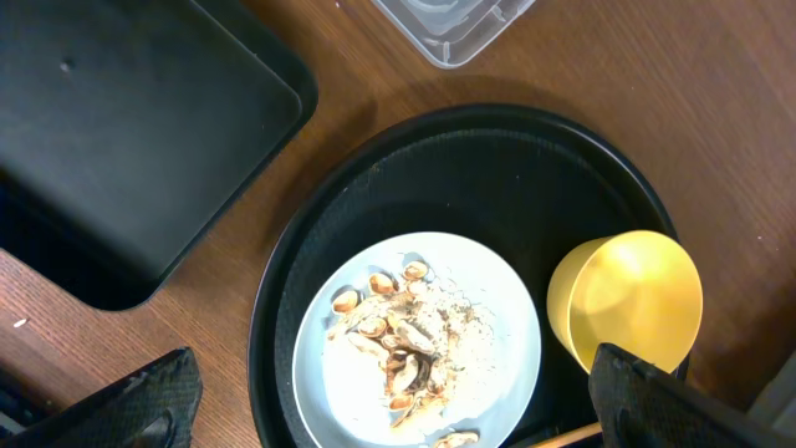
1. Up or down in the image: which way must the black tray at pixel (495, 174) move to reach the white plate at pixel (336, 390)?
down
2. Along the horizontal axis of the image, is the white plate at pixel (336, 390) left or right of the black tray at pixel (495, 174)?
left
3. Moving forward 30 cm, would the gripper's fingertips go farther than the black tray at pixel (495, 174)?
yep
